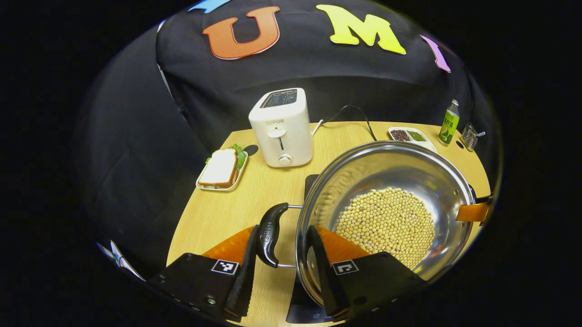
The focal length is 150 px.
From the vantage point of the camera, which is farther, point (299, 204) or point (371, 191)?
point (299, 204)

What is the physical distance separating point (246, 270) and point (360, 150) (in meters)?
0.187

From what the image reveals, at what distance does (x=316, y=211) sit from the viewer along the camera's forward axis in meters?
0.151

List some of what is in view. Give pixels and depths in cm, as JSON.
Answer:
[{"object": "tray", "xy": [228, 189], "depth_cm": 31.0}, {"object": "white toaster", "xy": [282, 127], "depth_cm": 26.1}, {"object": "steel pot", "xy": [387, 168], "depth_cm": 19.2}]

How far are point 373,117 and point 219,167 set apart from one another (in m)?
0.608

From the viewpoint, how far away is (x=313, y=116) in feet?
1.765

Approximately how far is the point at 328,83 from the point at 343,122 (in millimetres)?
176

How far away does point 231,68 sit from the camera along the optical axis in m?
0.380

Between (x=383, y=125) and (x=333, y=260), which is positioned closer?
(x=333, y=260)

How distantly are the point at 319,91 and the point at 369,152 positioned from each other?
0.405 meters

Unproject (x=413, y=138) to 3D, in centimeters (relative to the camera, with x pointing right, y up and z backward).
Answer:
(39.4, 10.0, -33.2)

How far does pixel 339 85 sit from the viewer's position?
43.1cm

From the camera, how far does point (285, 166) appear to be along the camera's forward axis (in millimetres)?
349

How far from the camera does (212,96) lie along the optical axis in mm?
465

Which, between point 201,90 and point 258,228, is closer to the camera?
point 258,228

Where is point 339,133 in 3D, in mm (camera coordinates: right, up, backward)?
(159, 120, -435)

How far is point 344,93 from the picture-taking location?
453mm

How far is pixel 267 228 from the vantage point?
0.423 feet
